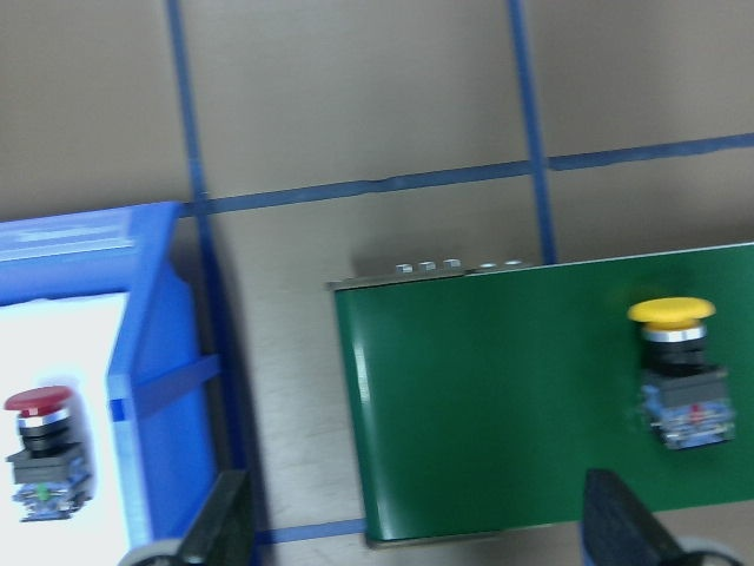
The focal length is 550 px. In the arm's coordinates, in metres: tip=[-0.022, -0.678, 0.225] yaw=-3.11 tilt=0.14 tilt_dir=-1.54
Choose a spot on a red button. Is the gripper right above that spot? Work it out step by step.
Red button: at (40, 401)
Going straight down, the gripper lands at: (404, 391)
Offset right in the picture ≈ -0.218 m
Offset up in the picture ≈ -0.004 m
Picture right, in the arm's axes = (cos(yaw), sin(yaw)) = (cos(-3.11), sin(-3.11)) = (-1.000, -0.032)
Picture up, in the arm's axes = (-sin(yaw), cos(yaw)) = (0.032, -1.000)
Move = offset right × picture right + offset up × picture up = -0.218 × (-1.000, -0.032) + (-0.004) × (0.032, -1.000) = (0.218, 0.011) m
New position = tip + move = (-0.022, -0.678) + (0.218, 0.011) = (0.196, -0.667) m
Distance to move = √(0.218² + 0.011²) = 0.218 m
Lined up (within 0.02 m)? 0.218 ≥ 0.02, so no
